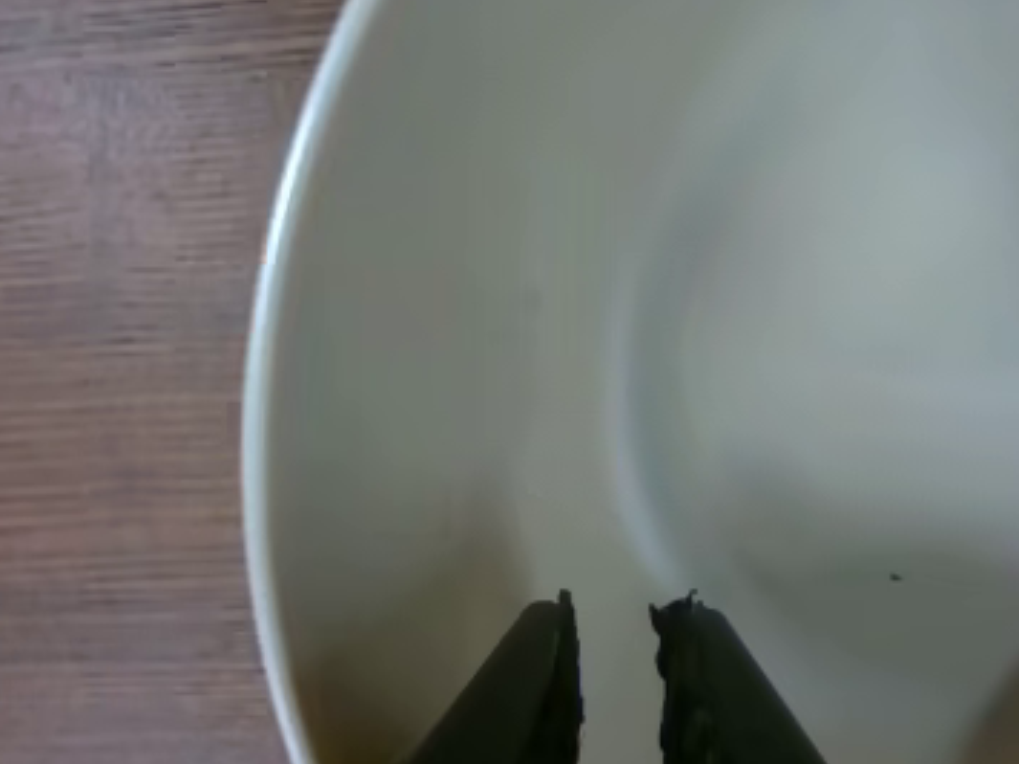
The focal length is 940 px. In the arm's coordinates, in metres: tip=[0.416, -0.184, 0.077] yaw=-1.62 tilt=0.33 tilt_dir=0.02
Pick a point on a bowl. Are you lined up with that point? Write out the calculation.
Bowl: pixel (905, 277)
Spot straight below the gripper: (642, 444)
Gap right in the image ≈ 0.040 m
Gap up in the image ≈ 0.035 m
Image right, in the arm's axes = (cos(yaw), sin(yaw)) = (cos(-1.62), sin(-1.62)) = (-0.049, -0.999)
Image up, in the arm's axes = (-sin(yaw), cos(yaw)) = (0.999, -0.049)
Move = gap right × image right + gap up × image up = 0.040 × (-0.049, -0.999) + 0.035 × (0.999, -0.049) = (0.033, -0.042) m
Target = tip + move = (0.416, -0.184) + (0.033, -0.042) = (0.449, -0.226) m
Length of the move = √(0.033² + (-0.042)²) = 0.053 m
Lined up (within 0.02 m)? 0.053 ≥ 0.02, so no
